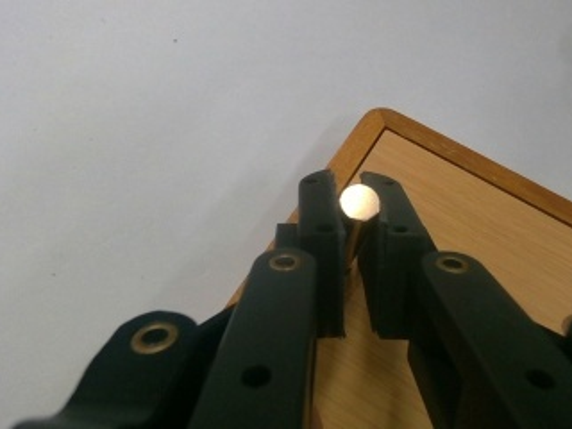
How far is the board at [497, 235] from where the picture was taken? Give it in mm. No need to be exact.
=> About 113 millimeters.
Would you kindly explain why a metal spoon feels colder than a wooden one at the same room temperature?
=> Metal conducts heat away from your hand faster than wood does.
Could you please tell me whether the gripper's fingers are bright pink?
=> No, the gripper's fingers are dark.
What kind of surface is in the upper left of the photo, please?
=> A plain, pale surface
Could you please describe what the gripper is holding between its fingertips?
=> A thin object with a bright, round end
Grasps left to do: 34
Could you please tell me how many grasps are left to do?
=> 34 grasps
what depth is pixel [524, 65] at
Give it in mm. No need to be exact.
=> About 184 millimeters.
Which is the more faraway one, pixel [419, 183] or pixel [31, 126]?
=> Pixel [31, 126].
